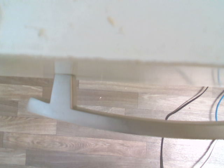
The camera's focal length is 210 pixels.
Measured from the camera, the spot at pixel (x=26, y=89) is 88.1 cm away.
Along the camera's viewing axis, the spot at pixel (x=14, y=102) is 88.2 cm out.
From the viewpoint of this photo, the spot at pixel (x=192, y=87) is 85.4 cm away.
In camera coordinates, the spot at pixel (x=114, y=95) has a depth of 86.7 cm.
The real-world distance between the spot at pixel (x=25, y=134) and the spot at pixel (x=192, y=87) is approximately 70.5 cm.
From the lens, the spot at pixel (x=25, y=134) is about 87.8 cm away.
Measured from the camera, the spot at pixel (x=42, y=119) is 87.6 cm away.
